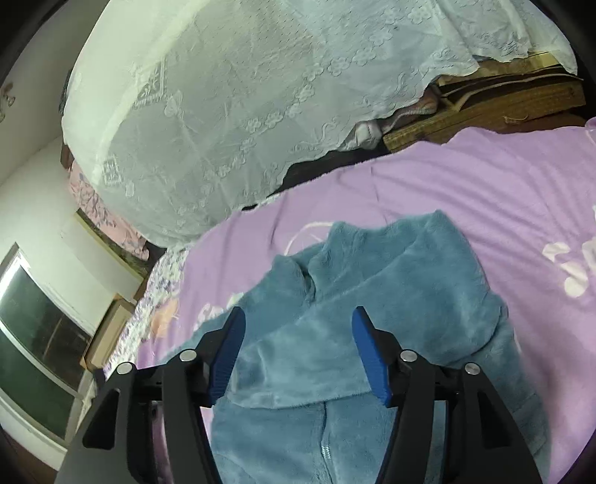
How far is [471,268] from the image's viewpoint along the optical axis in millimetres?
171

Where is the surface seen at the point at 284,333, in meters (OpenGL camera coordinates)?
(-0.019, -0.098, -0.266)

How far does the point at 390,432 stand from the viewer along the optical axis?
0.127 m

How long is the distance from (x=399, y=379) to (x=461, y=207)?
238 mm

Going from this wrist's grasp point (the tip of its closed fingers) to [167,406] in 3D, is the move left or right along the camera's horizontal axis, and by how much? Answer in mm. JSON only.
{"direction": "left", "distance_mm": 41}

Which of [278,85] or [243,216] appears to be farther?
[243,216]

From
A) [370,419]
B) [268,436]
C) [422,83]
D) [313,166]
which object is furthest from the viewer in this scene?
[313,166]

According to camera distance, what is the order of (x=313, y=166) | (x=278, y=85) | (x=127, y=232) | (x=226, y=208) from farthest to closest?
(x=127, y=232) > (x=226, y=208) > (x=313, y=166) > (x=278, y=85)

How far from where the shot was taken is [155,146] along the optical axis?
593 mm

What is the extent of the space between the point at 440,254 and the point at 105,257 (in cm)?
191.7

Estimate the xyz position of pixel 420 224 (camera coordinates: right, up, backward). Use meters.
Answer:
(0.142, 0.033, -0.241)

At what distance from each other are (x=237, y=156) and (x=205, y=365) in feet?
2.089

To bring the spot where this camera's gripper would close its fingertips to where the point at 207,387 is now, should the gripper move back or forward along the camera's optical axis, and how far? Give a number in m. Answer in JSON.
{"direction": "back", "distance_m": 0.065}

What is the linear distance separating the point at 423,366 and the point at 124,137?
0.957 m

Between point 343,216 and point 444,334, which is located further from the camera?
point 343,216

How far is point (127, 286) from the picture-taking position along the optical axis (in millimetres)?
1379

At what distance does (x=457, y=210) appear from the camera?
22.1 centimetres

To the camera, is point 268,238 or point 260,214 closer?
point 268,238

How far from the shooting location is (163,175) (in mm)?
677

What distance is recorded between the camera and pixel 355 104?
0.422m

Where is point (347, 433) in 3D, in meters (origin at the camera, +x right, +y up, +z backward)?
(0.040, -0.152, -0.145)

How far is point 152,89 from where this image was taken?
45.1 cm

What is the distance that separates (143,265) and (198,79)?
4.677 ft

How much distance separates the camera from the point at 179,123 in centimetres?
53.6

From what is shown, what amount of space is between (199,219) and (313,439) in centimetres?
81.2

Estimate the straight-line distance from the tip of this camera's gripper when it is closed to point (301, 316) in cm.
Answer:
14.8

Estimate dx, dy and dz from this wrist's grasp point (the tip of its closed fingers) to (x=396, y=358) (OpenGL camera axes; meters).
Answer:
(0.036, -0.004, 0.054)
